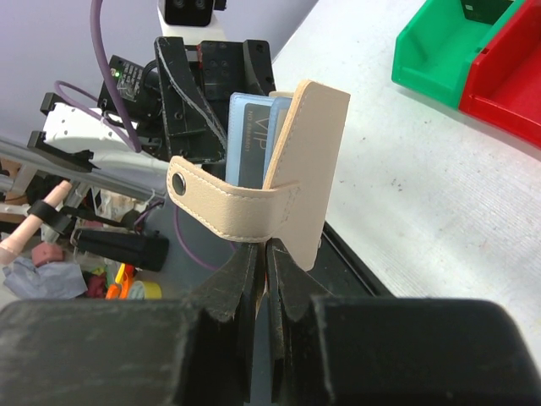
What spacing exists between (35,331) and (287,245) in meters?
0.126

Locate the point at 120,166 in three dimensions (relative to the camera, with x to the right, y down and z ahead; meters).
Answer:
(-0.262, -0.063, 0.587)

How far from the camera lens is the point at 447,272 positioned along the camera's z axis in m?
0.419

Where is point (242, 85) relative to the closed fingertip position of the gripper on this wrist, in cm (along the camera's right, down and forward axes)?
(-2.1, -12.5, 15.3)

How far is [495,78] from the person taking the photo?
41.5cm

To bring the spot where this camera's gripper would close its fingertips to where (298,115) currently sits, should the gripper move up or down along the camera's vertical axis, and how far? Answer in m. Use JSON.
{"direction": "up", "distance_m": 0.053}

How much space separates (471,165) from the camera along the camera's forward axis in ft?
1.427

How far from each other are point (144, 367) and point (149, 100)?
34.6 cm

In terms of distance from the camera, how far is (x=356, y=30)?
2.078 ft

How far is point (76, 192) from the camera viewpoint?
127.8 centimetres

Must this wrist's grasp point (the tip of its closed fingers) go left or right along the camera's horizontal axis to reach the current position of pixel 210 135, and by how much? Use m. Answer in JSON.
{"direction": "left", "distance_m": 0.042}

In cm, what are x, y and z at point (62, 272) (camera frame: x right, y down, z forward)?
(-150.0, 51.6, 239.2)

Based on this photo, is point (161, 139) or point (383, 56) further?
point (383, 56)

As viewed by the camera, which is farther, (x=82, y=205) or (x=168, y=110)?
(x=82, y=205)

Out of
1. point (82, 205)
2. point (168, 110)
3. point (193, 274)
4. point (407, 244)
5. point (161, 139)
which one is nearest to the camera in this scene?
point (168, 110)

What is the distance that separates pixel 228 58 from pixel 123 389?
305 millimetres

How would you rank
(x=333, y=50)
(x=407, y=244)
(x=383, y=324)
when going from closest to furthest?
(x=383, y=324) < (x=407, y=244) < (x=333, y=50)

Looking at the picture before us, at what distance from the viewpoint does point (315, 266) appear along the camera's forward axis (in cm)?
54.6

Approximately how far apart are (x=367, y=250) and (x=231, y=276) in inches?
17.09

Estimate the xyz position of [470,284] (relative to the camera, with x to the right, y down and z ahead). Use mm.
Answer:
(244, 100, 399)

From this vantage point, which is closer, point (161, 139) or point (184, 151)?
point (184, 151)

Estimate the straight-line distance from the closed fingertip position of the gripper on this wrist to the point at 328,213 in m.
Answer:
0.421

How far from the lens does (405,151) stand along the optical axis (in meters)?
0.500

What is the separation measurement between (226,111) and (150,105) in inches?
3.68

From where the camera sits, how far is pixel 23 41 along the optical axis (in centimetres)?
56.8

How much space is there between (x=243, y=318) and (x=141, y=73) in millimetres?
326

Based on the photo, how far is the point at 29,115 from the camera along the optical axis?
25.47 inches
